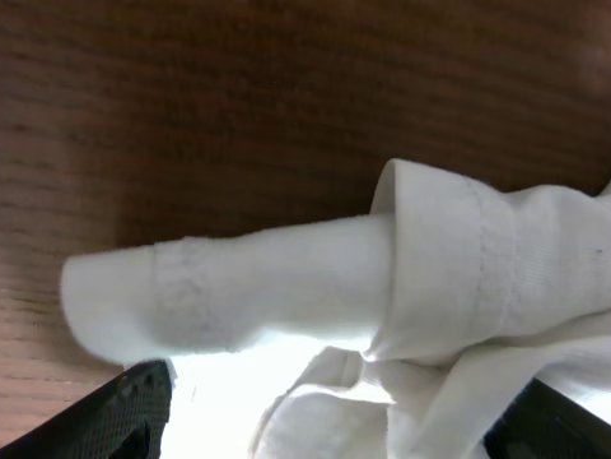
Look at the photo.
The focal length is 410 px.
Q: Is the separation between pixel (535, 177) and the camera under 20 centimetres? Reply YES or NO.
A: YES
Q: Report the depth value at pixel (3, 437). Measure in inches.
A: 4.0 inches
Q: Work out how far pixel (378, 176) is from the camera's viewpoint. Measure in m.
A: 0.078 metres
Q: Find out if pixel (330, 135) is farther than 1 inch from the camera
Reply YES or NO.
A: YES
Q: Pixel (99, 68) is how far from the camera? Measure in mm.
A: 63 millimetres
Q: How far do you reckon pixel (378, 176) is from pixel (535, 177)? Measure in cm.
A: 3.4 centimetres
